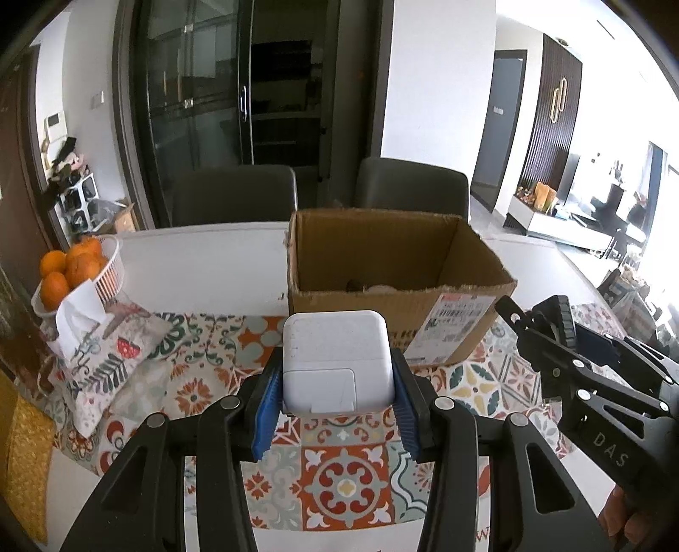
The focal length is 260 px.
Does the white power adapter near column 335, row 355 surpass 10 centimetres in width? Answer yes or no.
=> no
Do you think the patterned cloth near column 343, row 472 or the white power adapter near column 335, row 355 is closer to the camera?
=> the white power adapter
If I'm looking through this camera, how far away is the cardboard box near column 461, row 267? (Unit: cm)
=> ~34.5 centimetres
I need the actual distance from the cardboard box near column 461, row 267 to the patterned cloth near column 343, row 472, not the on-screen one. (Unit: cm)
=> ~30.7 centimetres
